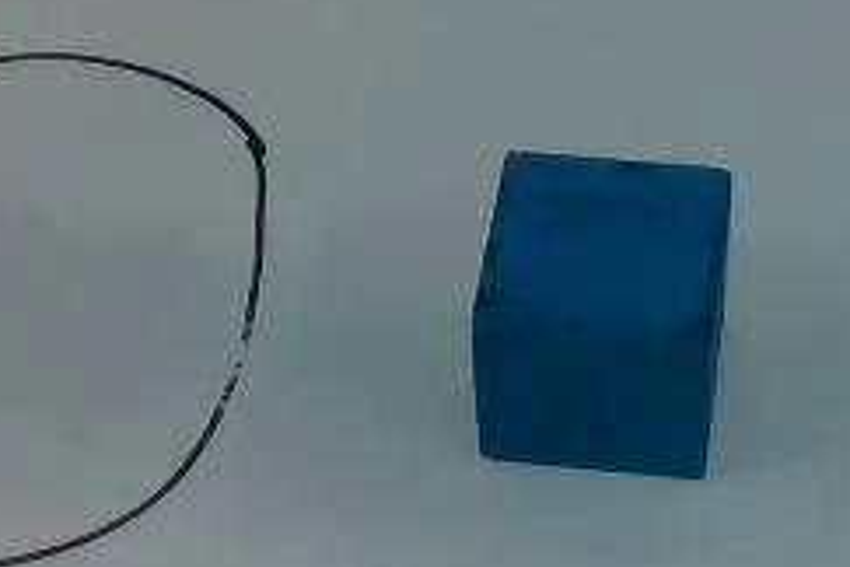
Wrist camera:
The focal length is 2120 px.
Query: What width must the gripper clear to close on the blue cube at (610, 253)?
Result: 5.0cm.
